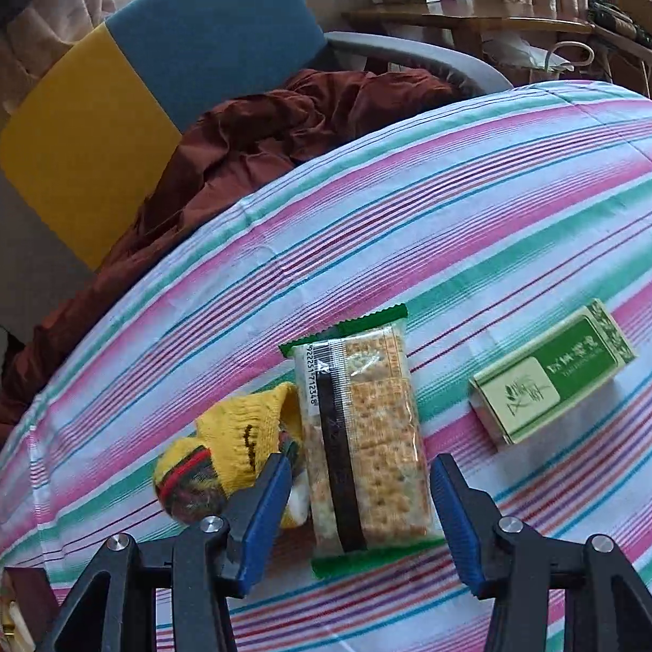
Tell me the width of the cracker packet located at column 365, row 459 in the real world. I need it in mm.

46 mm

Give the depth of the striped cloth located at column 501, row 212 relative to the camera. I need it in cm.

16.6 cm

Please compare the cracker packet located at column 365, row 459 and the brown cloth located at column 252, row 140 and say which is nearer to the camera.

the cracker packet

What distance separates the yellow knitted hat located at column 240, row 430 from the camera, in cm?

12.4 cm

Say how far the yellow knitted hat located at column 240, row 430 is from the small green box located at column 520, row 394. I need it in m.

0.107 m

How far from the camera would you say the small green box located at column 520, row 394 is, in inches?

4.2 in

